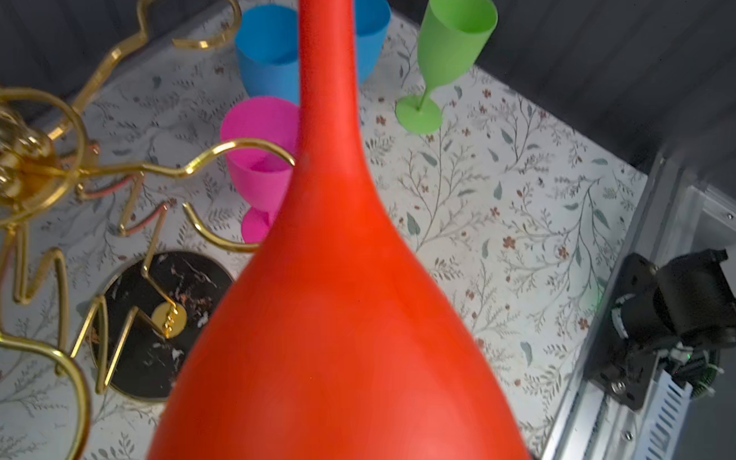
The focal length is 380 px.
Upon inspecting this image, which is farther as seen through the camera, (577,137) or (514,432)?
(577,137)

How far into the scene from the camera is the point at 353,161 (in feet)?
0.207

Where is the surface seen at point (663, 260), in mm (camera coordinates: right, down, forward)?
(419, 42, 578)

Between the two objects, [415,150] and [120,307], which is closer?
[120,307]

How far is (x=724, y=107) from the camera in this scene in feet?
1.924

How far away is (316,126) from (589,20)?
0.697m

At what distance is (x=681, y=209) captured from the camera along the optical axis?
2.070 feet

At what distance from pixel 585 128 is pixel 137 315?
0.758 meters

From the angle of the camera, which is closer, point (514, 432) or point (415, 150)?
point (514, 432)

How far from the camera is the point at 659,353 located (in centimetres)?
50.8

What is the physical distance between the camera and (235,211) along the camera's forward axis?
47.5 cm

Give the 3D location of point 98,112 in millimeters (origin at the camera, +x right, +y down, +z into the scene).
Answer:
(-370, -150, 493)

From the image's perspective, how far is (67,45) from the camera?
479 mm

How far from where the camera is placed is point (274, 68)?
14.74 inches

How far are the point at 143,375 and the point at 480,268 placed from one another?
0.410 meters

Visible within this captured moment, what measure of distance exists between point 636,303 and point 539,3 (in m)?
0.442

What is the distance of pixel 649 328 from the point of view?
462 mm
